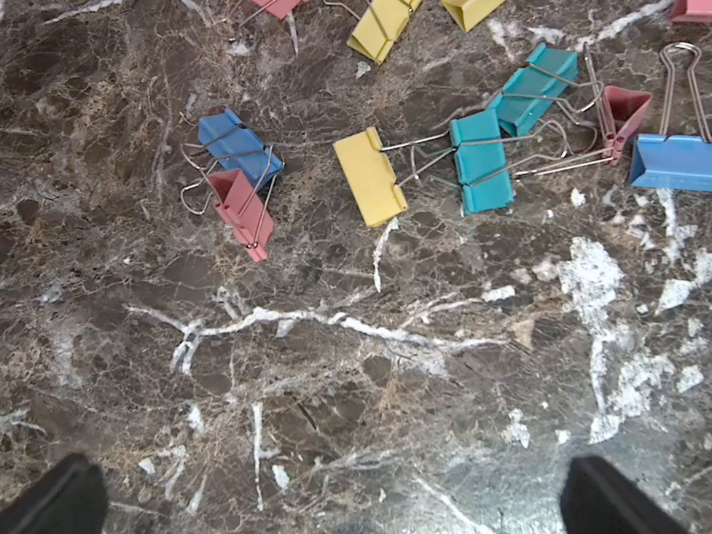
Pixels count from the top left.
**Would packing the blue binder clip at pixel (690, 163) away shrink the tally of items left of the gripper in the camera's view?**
no

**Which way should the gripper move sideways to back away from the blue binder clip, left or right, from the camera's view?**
left

